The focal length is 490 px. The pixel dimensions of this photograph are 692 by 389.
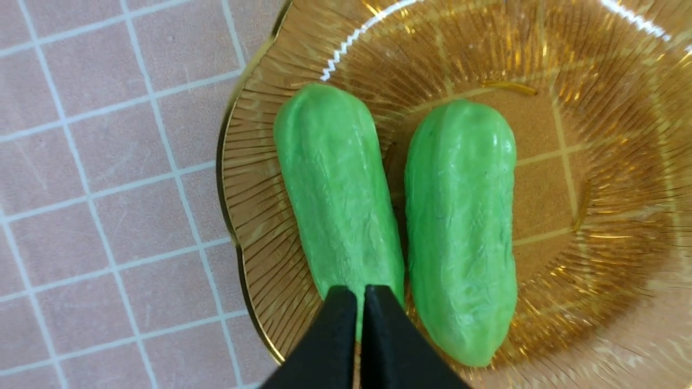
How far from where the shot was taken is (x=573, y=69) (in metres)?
0.23

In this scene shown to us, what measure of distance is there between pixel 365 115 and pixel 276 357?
112 mm

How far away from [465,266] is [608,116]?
0.10 meters

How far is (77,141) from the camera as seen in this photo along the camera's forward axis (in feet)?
0.80

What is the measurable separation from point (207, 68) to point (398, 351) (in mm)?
197

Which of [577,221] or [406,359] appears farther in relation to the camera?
[577,221]

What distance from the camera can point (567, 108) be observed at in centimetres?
22.8

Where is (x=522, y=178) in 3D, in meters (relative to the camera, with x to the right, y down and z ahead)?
(0.083, -0.010, 0.232)

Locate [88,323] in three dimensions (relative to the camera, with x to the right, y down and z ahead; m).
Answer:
(-0.137, 0.065, 0.258)

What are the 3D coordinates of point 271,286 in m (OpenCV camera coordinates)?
(-0.034, 0.039, 0.219)

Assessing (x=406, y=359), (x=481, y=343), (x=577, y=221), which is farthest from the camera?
(x=577, y=221)

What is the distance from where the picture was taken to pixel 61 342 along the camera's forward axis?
0.853 feet

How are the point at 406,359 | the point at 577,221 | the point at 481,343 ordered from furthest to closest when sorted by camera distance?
the point at 577,221
the point at 481,343
the point at 406,359

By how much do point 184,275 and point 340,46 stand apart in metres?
0.14

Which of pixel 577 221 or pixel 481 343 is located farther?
pixel 577 221

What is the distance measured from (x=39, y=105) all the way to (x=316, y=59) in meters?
0.14

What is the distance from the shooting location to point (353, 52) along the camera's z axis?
216mm

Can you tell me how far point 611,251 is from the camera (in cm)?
23.9

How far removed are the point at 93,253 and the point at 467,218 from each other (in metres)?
0.19

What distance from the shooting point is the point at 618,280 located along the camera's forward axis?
241 millimetres

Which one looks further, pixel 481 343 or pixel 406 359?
pixel 481 343

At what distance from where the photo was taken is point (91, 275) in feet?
0.84

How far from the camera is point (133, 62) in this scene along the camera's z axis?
9.45 inches
